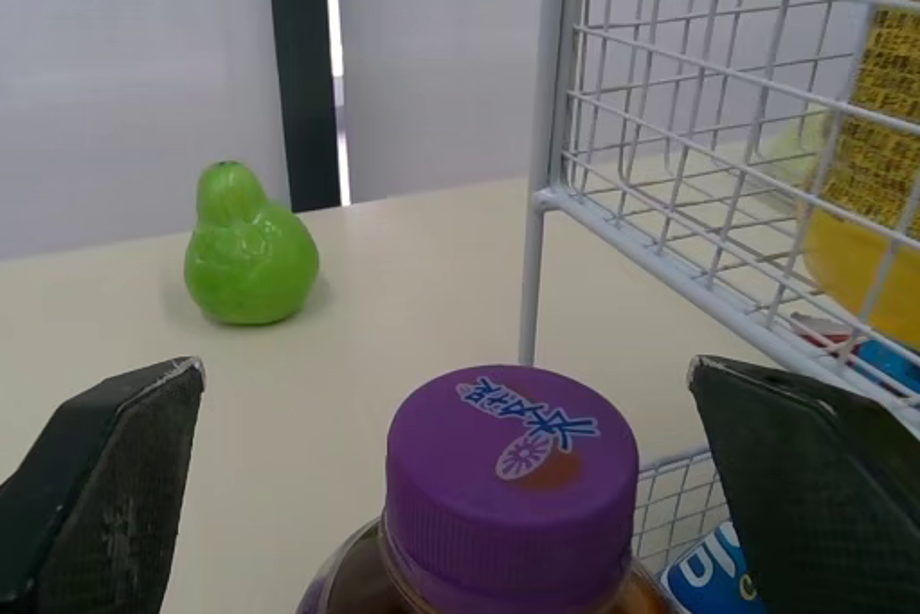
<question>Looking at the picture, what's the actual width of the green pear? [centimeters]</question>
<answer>That'd be about 6.8 centimetres.</answer>
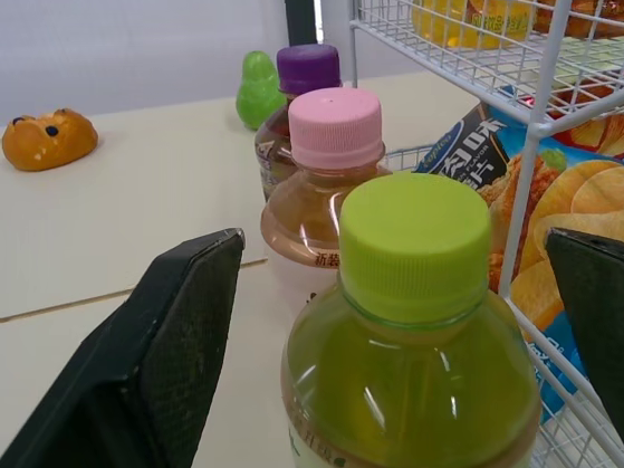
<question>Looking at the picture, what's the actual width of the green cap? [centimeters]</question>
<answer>That'd be about 2.6 centimetres.</answer>
